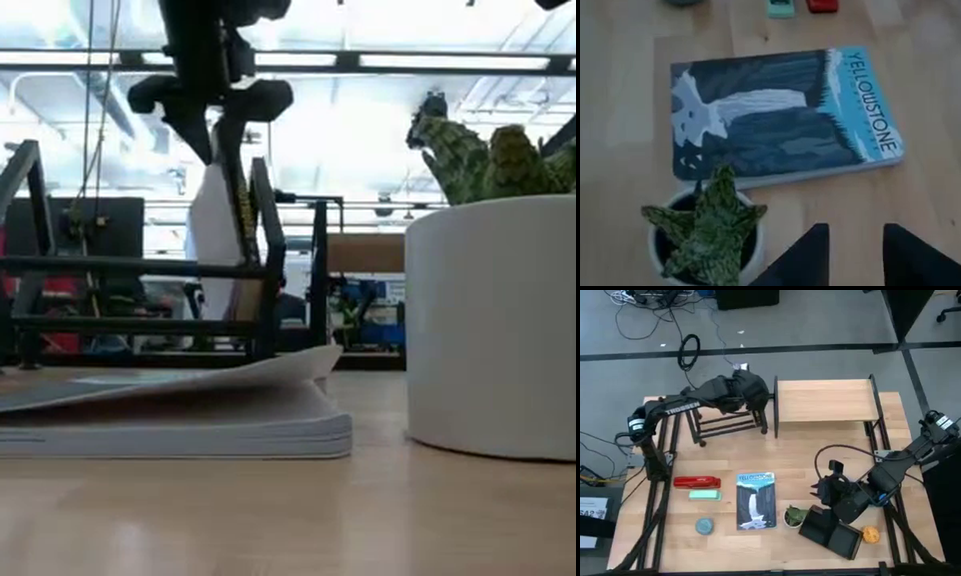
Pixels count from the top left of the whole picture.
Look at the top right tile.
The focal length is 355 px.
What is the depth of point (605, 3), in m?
0.402
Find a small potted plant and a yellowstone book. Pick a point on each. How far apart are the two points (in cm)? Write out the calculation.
Small potted plant: pixel (706, 238), depth ≈ 22.1 cm
Yellowstone book: pixel (781, 112), depth ≈ 36.7 cm
Offset in the image plane ≈ 11.0 cm
Depth offset = 36.7 − 22.1 = 14.6 cm
Distance = √(offset in the image plane² + depth offset²) = √(11.0² + 14.6²) = 18.3 cm
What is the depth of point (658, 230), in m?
0.230
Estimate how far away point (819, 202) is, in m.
0.329
